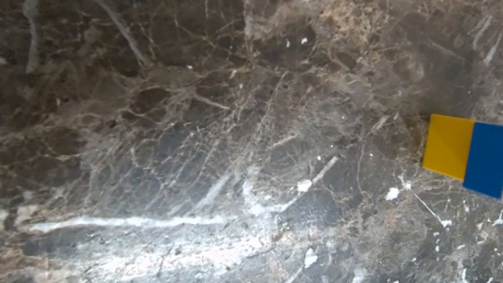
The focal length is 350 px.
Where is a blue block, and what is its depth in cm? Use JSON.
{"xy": [490, 138], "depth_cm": 16.9}
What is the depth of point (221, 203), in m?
0.17
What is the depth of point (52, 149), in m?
0.14
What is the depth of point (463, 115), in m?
0.23
